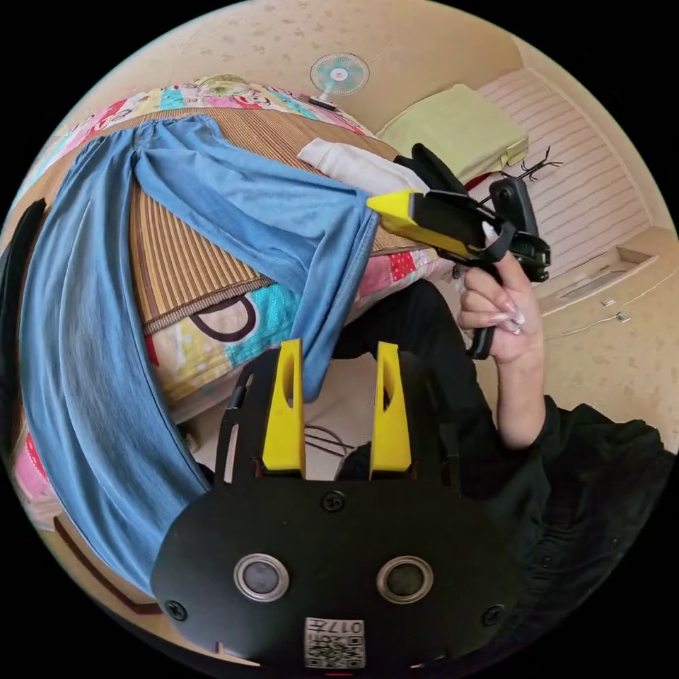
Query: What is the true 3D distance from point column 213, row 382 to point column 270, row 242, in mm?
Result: 231 millimeters.
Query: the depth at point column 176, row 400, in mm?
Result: 221 millimeters.
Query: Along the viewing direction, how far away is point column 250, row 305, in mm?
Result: 271 millimeters.
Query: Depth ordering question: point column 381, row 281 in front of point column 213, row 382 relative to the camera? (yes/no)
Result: No.
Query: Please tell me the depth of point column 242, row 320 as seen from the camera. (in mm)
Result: 267 millimeters.
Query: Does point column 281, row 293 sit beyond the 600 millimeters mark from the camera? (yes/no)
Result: No.
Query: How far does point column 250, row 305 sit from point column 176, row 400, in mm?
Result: 178 millimeters.
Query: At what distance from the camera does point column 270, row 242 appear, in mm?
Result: 274 millimeters.
